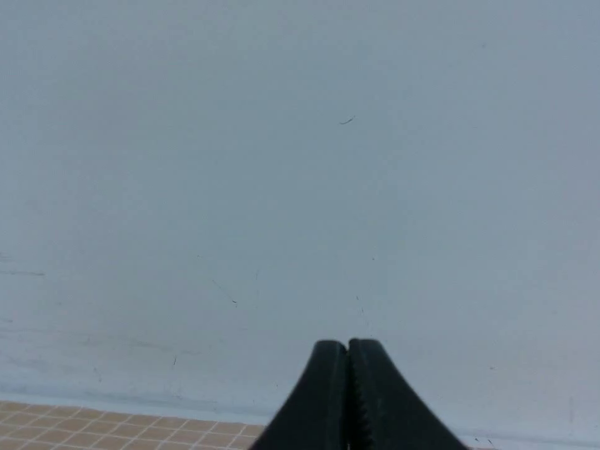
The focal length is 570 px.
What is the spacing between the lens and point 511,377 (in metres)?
0.679

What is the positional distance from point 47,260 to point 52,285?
0.034 meters

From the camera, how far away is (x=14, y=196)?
0.745m

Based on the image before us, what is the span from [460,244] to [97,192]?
0.450 metres

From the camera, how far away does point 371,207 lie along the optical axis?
0.664 meters

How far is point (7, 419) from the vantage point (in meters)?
0.792

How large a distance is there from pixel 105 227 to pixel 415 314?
0.404 metres

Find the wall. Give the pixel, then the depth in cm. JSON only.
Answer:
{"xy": [317, 155], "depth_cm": 66.1}

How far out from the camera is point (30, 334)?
78.9cm

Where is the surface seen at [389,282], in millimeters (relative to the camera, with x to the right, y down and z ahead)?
(109, 69, 681)

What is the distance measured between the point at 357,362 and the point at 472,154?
0.567m

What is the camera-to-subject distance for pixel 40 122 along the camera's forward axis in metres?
0.715

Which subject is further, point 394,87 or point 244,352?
point 244,352

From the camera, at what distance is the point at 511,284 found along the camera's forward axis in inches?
25.76

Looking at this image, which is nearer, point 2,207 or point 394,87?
point 394,87

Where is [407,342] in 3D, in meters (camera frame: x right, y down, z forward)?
(0.133, 0.145, 0.693)

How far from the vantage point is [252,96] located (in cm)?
65.9
